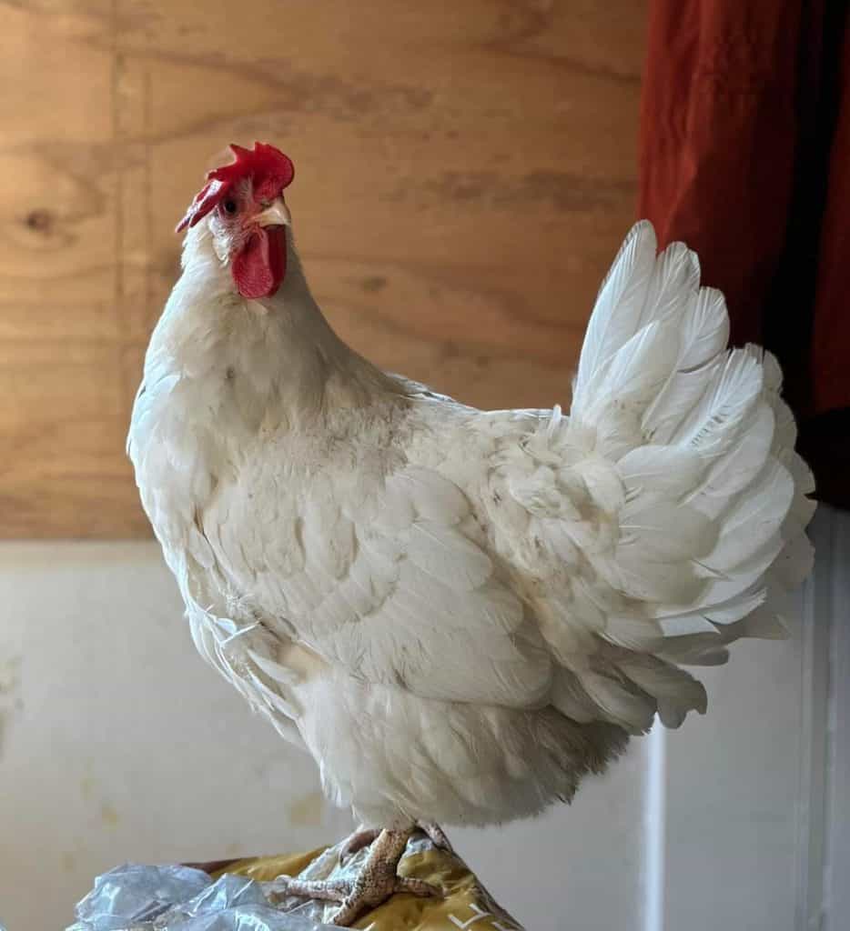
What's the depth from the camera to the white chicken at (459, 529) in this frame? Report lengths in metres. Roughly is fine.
0.71 m
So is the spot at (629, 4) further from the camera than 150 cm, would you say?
No
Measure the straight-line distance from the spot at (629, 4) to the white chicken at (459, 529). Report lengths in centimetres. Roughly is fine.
51 cm
